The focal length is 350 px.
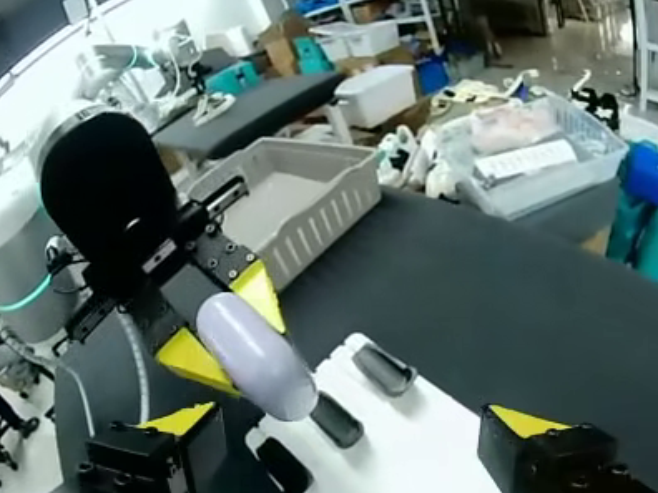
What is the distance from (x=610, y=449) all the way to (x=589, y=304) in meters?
0.290

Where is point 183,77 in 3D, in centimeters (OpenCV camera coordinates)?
(-67.3, -79.1, 138.6)

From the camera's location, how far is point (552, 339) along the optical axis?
0.265m

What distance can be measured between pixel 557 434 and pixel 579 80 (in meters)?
3.574

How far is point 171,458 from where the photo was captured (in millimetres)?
60

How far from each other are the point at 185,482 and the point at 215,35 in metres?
4.997

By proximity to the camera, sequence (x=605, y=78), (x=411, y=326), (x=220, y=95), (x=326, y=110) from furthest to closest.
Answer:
(x=605, y=78), (x=220, y=95), (x=326, y=110), (x=411, y=326)

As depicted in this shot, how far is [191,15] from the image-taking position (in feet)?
11.805

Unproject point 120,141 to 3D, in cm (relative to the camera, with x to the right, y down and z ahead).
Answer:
(-10.8, -5.6, 15.3)

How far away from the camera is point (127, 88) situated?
9.128ft

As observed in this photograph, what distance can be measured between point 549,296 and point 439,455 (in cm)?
19.3

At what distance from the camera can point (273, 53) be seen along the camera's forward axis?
3.137 metres

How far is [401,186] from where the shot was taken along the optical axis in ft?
3.096

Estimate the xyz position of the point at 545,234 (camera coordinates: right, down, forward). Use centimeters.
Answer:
(25.4, -1.9, 35.7)

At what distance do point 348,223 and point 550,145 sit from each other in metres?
0.521

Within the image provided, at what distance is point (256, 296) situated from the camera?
145 millimetres

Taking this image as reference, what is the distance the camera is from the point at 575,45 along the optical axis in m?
3.132

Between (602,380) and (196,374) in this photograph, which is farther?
(602,380)

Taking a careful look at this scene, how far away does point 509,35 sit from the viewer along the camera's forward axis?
3.952 m

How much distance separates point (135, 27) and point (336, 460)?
4368 millimetres

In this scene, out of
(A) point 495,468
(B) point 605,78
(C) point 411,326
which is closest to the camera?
(A) point 495,468

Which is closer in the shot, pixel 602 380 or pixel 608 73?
pixel 602 380
